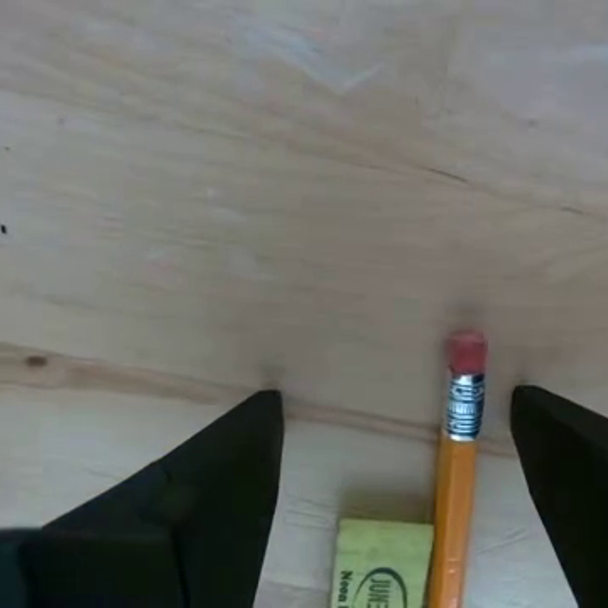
[INFO] planar fingertip move to the orange pencil at 456,482: 0.5 inches to the right, 0.5 inches down
[INFO] range to the orange pencil at 456,482: 4.2 inches
